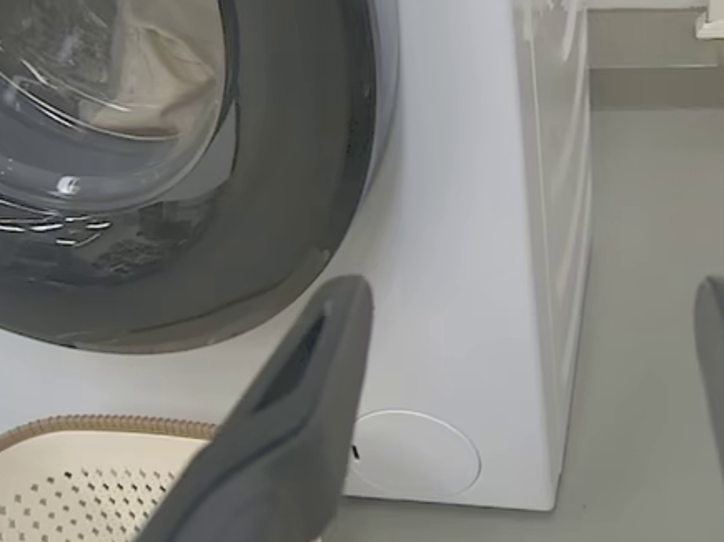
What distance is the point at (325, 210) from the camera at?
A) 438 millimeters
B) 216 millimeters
A

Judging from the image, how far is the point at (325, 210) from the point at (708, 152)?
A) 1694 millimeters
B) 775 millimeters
B

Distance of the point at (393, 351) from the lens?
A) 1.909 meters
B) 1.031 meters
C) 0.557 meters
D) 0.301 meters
C

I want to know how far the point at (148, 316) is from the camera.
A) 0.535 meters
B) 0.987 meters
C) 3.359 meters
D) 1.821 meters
A

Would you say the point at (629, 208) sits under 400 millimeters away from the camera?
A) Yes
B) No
B

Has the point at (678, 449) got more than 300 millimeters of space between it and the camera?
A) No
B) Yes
B

